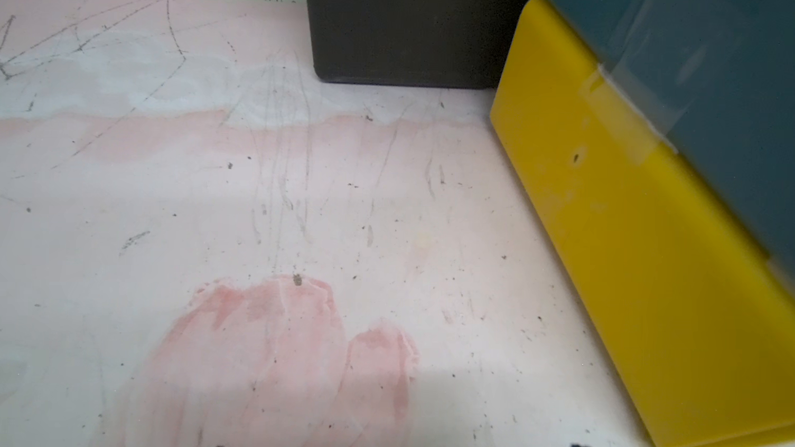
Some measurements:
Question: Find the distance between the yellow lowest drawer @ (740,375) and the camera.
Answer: 11.2 centimeters

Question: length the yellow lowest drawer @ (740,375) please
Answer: 20.2 centimeters

